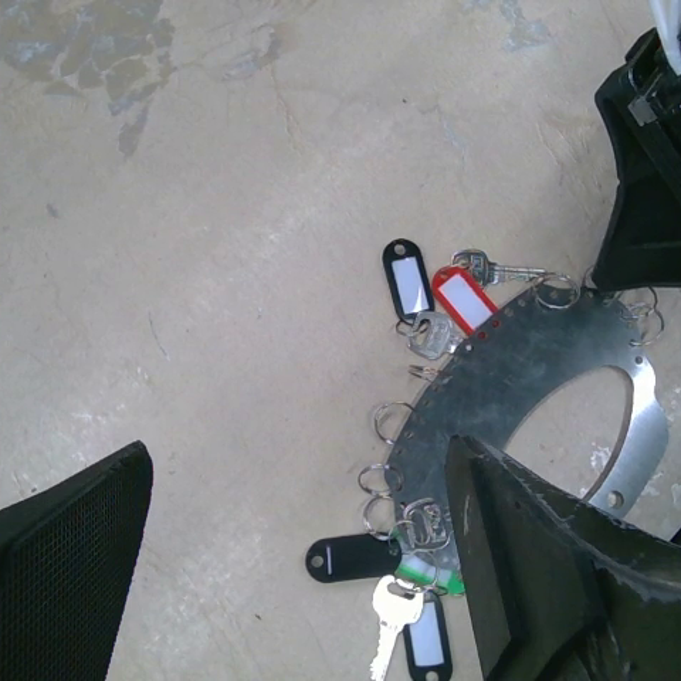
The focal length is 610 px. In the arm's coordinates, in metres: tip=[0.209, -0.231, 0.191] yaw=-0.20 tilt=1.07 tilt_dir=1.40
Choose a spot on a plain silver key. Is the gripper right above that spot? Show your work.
Plain silver key: pixel (399, 606)
Spot straight below the gripper: (338, 468)
Gap right in the image ~ 0.031 m
Gap up in the image ~ -0.068 m
Image right, in the arm's axes = (cos(yaw), sin(yaw)) = (cos(-0.20), sin(-0.20)) = (0.980, -0.199)
Image up, in the arm's axes = (-sin(yaw), cos(yaw)) = (0.199, 0.980)
Move = gap right * image right + gap up * image up = 0.031 * (0.980, -0.199) + (-0.068) * (0.199, 0.980) = (0.017, -0.073) m
Target = tip + move = (0.209, -0.231) + (0.017, -0.073) = (0.226, -0.304) m
Distance to move = sqrt(0.017**2 + (-0.073)**2) = 0.075 m
Lined up (within 0.02 m)? 0.075 >= 0.02, so no
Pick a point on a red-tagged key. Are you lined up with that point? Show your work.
Red-tagged key: pixel (466, 304)
Spot straight below the gripper: (338, 468)
Gap right in the image ~ 0.070 m
Gap up in the image ~ 0.088 m
Image right, in the arm's axes = (cos(yaw), sin(yaw)) = (cos(-0.20), sin(-0.20)) = (0.980, -0.199)
Image up, in the arm's axes = (-sin(yaw), cos(yaw)) = (0.199, 0.980)
Move = gap right * image right + gap up * image up = 0.070 * (0.980, -0.199) + 0.088 * (0.199, 0.980) = (0.086, 0.072) m
Target = tip + move = (0.209, -0.231) + (0.086, 0.072) = (0.295, -0.159) m
Distance to move = sqrt(0.086**2 + 0.072**2) = 0.112 m
Lined up (within 0.02 m)? 0.112 >= 0.02, so no
